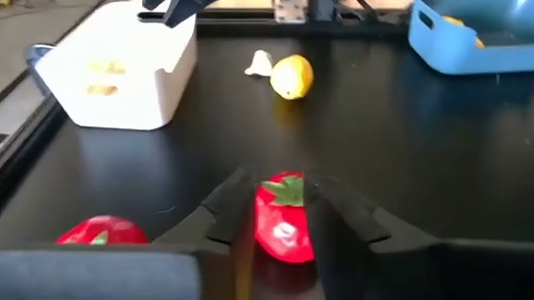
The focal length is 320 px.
> To widen the gripper's gap from the white basket near column 91, row 82, is a move to the left or to the right needed? Return JSON.
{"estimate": "right"}
> To get the red tomato near column 283, row 237 over to the white basket near column 91, row 82, would it have to move closer to the camera or farther from the camera? Return JSON.
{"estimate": "farther"}
> Which way does the red tomato near column 283, row 237 have to go in the picture to reach the white basket near column 91, row 82? Up or down? Return JSON.
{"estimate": "up"}
> gripper close to the red tomato near column 283, row 237: should it move right or left to line up? Return JSON.
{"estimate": "right"}
